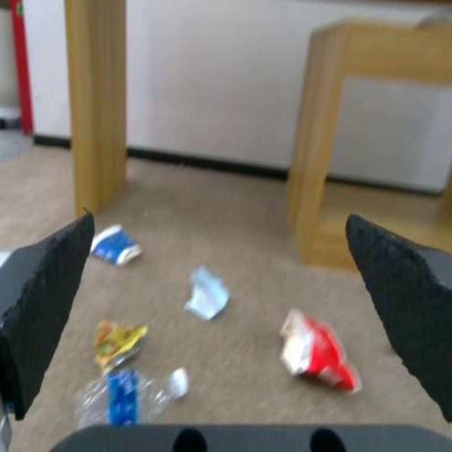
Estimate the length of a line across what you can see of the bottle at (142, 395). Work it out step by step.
True size ≈ 17.2 cm
Edge pixels: (78, 400), (185, 392)
Size in pixels = √((185 - 78)² + (400 - 392)²) = 107 px
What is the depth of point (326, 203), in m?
0.966
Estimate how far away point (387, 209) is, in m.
0.978
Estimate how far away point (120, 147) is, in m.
1.174
